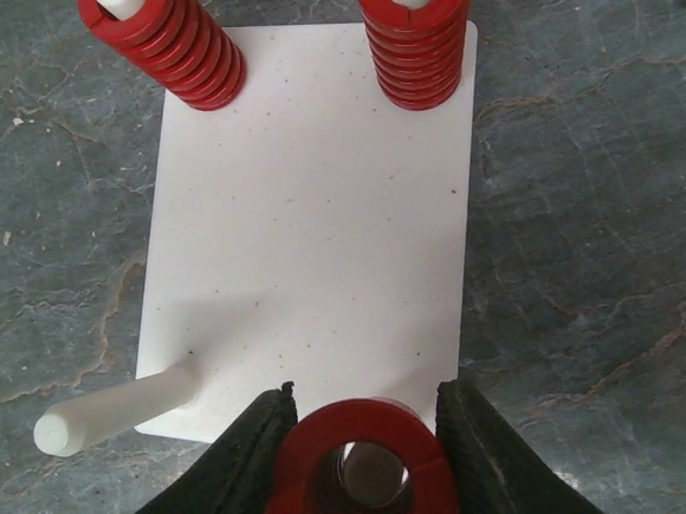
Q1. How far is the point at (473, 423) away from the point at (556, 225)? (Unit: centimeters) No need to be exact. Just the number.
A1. 11

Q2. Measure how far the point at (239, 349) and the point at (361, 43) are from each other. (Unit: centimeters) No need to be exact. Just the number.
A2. 13

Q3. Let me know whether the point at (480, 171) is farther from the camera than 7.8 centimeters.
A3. Yep.

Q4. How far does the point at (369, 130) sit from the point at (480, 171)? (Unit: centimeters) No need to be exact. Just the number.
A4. 4

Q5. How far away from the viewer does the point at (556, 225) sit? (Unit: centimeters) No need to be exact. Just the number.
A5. 16

